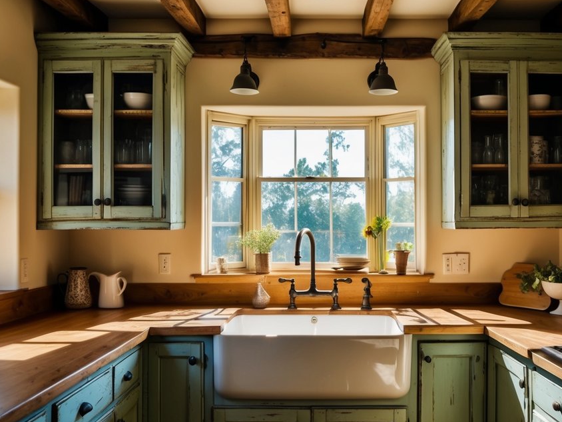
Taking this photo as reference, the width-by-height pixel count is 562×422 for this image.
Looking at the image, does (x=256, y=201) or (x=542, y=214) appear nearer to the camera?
(x=542, y=214)

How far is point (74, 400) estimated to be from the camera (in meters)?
1.75

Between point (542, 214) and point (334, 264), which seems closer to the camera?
point (542, 214)

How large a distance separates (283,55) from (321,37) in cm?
26

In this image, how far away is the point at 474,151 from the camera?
2.76 meters

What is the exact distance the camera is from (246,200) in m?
3.32

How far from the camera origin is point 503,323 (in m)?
2.44

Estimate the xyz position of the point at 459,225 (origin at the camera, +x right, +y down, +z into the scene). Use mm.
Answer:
(959, 79, 2717)

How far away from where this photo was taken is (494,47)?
2.72 metres

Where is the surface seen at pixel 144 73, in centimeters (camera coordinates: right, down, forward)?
(-74, -75, 285)

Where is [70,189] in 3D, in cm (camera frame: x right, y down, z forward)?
(-112, -12, 284)

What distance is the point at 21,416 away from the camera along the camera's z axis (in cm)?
143

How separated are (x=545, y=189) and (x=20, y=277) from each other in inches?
109

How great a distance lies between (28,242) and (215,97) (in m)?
1.28

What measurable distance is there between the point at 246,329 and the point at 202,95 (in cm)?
139

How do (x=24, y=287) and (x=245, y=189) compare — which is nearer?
(x=24, y=287)

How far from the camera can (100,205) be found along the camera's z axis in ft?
9.15

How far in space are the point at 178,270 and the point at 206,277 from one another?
175mm

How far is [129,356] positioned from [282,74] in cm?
179

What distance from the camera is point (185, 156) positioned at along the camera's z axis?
10.2 feet

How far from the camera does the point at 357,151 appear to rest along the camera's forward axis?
10.9 feet
